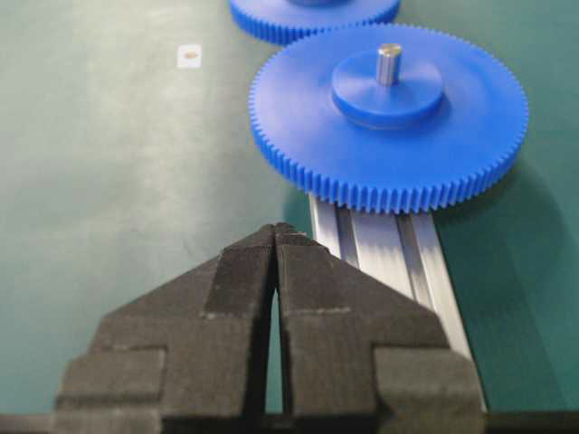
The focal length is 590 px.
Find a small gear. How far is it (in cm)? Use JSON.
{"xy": [278, 22], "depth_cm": 38.3}
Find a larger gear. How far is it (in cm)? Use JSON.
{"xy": [427, 165], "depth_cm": 28.9}
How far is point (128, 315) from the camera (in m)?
0.089
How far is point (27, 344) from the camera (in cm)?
29.0
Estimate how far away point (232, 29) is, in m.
0.483
